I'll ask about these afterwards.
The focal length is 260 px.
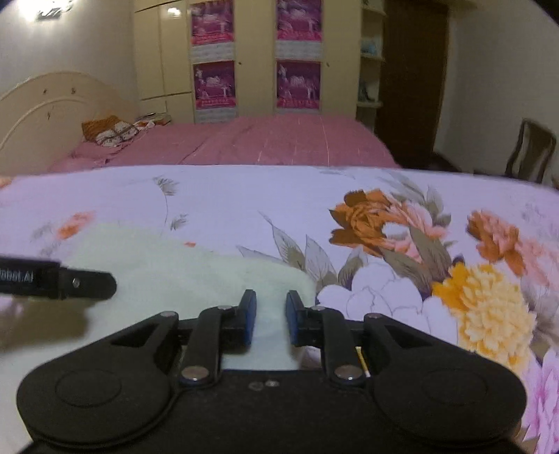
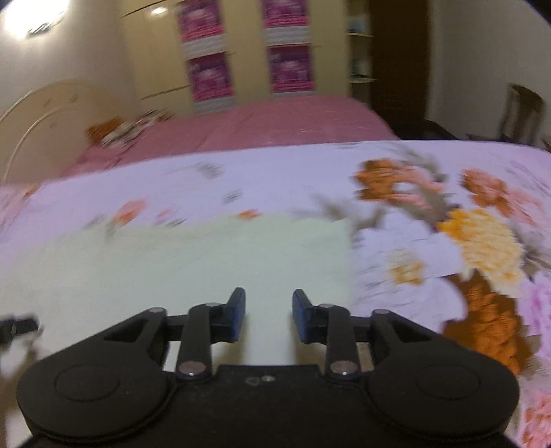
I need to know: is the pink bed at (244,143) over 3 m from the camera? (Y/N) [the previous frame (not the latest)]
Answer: N
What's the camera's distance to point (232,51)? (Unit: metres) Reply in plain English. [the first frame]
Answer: It's 1.86 m away.
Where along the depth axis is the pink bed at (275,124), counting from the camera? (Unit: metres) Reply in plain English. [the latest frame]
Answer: It's about 1.30 m away.
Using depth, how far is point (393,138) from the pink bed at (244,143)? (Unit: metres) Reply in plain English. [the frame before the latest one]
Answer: approx 2.27 m
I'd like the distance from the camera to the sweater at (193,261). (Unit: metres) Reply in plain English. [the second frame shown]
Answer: Maybe 0.23 m.
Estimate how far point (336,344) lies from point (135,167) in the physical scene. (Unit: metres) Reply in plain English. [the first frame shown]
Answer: I get 0.42 m.
